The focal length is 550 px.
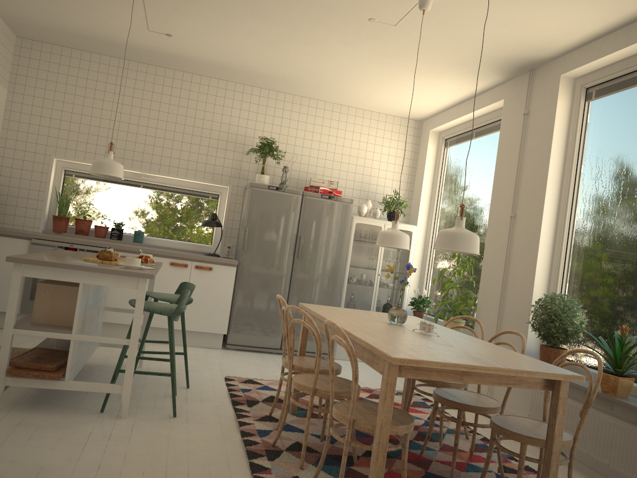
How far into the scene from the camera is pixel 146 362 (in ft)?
15.4

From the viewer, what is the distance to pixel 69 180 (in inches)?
235

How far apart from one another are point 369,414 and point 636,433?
1587 millimetres

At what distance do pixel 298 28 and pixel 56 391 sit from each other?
3214 mm

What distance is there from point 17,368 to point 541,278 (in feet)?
11.9

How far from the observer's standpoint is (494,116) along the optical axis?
5416 mm

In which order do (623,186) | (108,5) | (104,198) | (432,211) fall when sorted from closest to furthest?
(623,186) → (108,5) → (104,198) → (432,211)

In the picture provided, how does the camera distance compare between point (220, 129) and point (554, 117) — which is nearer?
point (554, 117)

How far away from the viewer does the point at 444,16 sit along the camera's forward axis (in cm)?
389

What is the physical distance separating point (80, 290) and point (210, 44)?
9.40ft

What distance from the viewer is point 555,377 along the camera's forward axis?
234 centimetres

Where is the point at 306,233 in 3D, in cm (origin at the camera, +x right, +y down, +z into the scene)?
(-13, -2, 589)

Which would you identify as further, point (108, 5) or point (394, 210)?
point (394, 210)

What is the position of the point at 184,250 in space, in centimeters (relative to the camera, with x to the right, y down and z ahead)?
(-148, 17, 608)

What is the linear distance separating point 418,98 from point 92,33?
10.9 ft

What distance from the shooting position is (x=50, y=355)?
3408mm

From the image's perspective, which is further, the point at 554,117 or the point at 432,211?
the point at 432,211

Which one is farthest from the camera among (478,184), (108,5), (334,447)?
(478,184)

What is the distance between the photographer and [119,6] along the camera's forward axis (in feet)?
14.9

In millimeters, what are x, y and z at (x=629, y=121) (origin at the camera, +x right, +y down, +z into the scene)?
(2114, -770, 3752)

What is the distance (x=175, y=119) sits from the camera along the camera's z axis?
6065mm

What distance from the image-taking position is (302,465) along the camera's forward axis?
2815 mm

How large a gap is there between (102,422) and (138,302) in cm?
70
